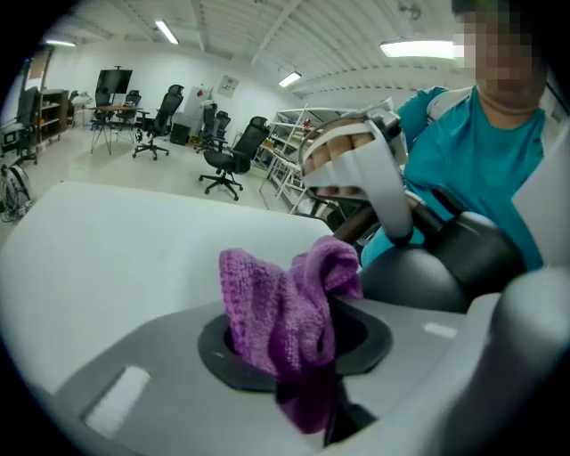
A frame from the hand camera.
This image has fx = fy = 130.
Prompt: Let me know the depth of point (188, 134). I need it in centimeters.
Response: about 249.0 cm

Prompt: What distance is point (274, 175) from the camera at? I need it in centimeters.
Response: about 313.2 cm

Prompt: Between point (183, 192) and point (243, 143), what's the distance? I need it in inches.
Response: about 41.4 in

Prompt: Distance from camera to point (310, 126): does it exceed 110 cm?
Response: yes

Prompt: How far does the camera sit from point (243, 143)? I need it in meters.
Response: about 1.673 m

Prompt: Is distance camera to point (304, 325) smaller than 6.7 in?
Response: yes

